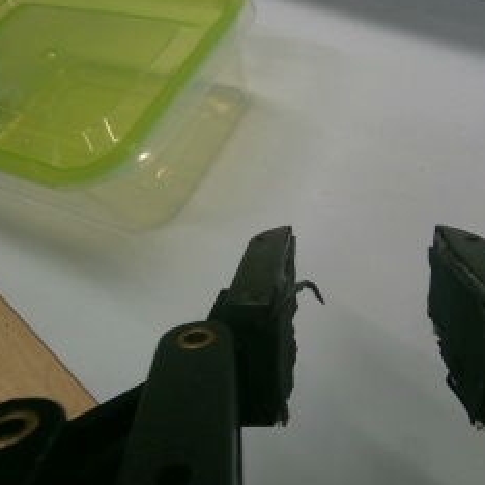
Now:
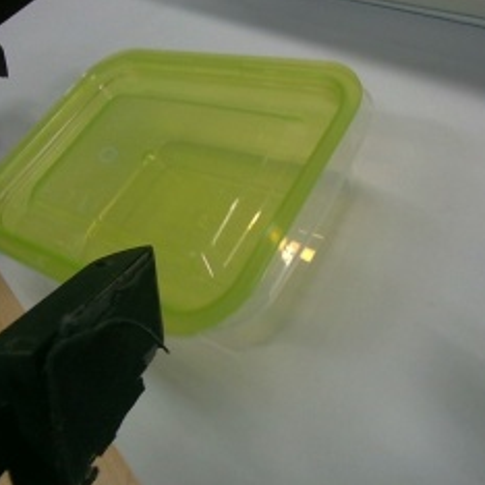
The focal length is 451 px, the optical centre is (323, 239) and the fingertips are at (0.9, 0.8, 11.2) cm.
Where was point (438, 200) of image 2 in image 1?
[322, 108]
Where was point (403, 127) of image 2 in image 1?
[295, 48]
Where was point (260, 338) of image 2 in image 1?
[152, 222]
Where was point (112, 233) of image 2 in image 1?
[24, 133]
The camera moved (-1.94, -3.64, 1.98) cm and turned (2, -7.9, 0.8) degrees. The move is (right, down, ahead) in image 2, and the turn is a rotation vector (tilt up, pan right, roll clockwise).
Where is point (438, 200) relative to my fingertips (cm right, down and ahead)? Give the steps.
In image 1: (322, 108)
Lens distortion: small
Corrected for the turn = (322, 108) rotated by (-2, 7.9, -0.8) degrees = (383, 123)
Disparity in y = 123 - 200 = -77 px
Pixels from centre = 123 - 239 = -116 px
Depth = (focal length * move down - pixels from centre * move ahead) / disparity = (451 * (-3.64) - (-116) * 1.98) / (-77) = (-1641.64 - (-229.68)) / (-77) = -1411.96 / (-77) = 18.3 cm
Right of the camera = (x - centre x) * depth / focal length = (438 - 323) * 18.3 / 451 = 4.7 cm
Down from the camera = (y - centre y) * depth / focal length = (200 - 239) * 18.3 / 451 = -1.6 cm
Offset = (right, down, depth) - fingertips = (4.7, -1.6, 18.3) - (0.9, 0.8, 11.2) = (3.8, -2.4, 7.1) cm
Between the fingers? no
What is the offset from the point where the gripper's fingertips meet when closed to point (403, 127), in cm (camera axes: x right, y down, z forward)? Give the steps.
In image 1: (295, 48)
Lens distortion: small
Corrected for the turn = (295, 48) rotated by (-2, 7.9, -0.8) degrees = (355, 66)
Disparity in y = 66 - 127 = -61 px
Pixels from centre = 66 - 239 = -173 px
Depth = (focal length * move down - pixels from centre * move ahead) / disparity = (451 * (-3.64) - (-173) * 1.98) / (-61) = (-1641.64 - (-342.54)) / (-61) = -1299.1 / (-61) = 21.3 cm
Right of the camera = (x - centre x) * depth / focal length = (403 - 323) * 21.3 / 451 = 3.8 cm
Down from the camera = (y - centre y) * depth / focal length = (127 - 239) * 21.3 / 451 = -5.3 cm
Offset = (right, down, depth) - fingertips = (3.8, -5.3, 21.3) - (0.9, 0.8, 11.2) = (2.9, -6.1, 10.1) cm
Between the fingers? no
